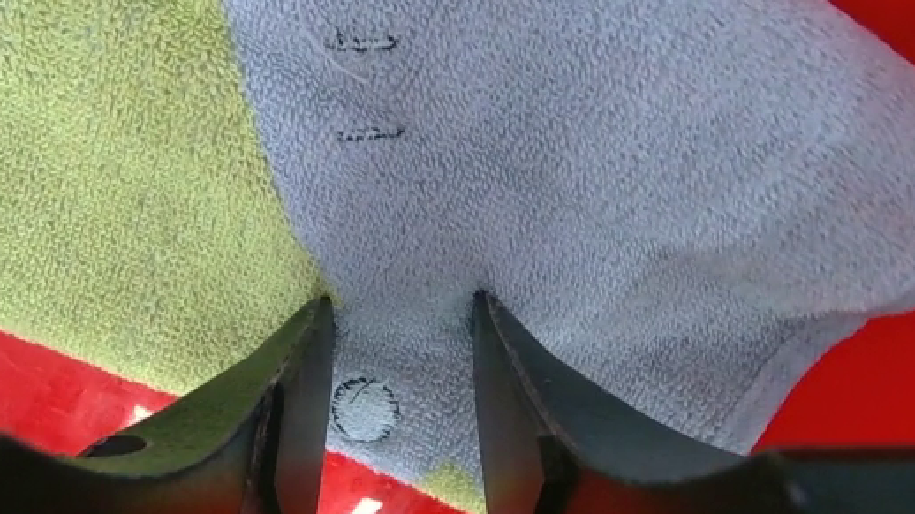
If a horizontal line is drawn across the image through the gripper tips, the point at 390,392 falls below it.
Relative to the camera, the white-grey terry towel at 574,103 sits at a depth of 4.9 inches.
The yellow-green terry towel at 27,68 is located 3.5 inches from the end effector's fingertips.
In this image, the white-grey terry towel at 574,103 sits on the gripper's right.
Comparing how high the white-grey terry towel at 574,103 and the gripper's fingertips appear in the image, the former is higher.
